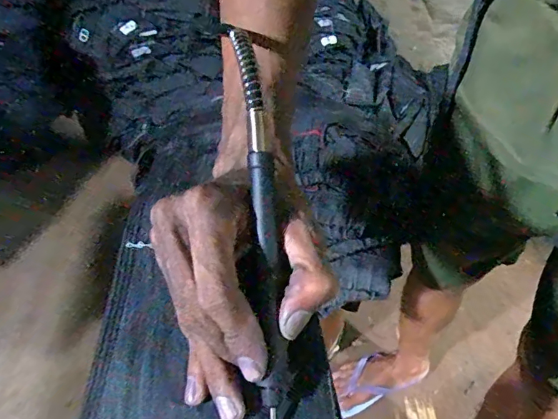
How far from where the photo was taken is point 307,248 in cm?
24.2

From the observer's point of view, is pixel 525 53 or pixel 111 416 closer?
pixel 111 416

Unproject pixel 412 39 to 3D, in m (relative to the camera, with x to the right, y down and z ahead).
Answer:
(0.656, -0.831, 2.250)

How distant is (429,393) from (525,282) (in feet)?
1.241

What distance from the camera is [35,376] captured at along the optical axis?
3.981ft

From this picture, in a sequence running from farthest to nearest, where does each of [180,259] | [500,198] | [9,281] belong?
[9,281] → [500,198] → [180,259]

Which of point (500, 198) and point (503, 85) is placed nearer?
point (503, 85)

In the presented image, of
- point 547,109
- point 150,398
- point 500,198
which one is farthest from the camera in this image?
point 500,198

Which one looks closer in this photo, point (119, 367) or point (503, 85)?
point (119, 367)

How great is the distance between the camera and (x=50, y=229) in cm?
146.4

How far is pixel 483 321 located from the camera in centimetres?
117.5

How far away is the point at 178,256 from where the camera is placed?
0.234 m

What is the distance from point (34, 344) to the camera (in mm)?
1262

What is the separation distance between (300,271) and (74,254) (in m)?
1.407

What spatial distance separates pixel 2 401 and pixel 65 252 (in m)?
0.456

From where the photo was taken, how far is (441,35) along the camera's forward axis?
2.269 meters

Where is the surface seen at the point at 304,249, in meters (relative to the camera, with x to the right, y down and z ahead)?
(0.014, 0.021, 0.241)

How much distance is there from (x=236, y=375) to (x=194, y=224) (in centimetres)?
8.4

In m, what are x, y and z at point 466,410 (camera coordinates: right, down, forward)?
(0.447, 0.479, 1.080)

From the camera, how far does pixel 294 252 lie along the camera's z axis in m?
0.243

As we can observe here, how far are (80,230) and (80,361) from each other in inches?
16.72

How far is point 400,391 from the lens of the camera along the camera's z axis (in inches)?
44.79

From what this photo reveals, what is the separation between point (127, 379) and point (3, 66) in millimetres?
717
